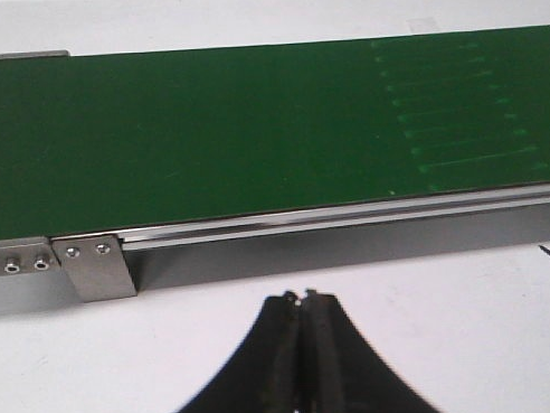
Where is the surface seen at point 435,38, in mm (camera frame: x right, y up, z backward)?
(122, 127, -416)

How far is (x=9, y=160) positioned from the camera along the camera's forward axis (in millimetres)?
335

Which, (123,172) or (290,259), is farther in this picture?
(290,259)

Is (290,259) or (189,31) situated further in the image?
(189,31)

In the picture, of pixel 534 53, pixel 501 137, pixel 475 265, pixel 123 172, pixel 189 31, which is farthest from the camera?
pixel 189 31

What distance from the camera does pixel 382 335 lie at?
35.1 cm

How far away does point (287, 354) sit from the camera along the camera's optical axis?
86 millimetres

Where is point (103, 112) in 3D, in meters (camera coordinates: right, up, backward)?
(-0.110, 0.060, -0.361)

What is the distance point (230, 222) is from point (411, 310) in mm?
139

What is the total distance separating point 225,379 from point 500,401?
0.987ft

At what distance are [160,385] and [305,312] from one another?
0.833 ft

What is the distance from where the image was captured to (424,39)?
0.416 meters

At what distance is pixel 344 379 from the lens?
78 mm

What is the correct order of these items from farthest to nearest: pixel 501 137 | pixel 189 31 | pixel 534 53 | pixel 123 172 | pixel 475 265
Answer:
1. pixel 189 31
2. pixel 534 53
3. pixel 475 265
4. pixel 501 137
5. pixel 123 172

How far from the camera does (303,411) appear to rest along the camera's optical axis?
104mm

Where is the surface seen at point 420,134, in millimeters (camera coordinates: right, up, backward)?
(95, 47, -355)

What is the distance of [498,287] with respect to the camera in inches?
14.70

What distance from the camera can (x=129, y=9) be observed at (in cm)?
54.4

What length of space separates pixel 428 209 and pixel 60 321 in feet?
0.782

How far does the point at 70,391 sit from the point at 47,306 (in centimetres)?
6.0

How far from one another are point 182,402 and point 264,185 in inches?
5.31

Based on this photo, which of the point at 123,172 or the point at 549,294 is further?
the point at 549,294

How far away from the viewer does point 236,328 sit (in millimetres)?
352
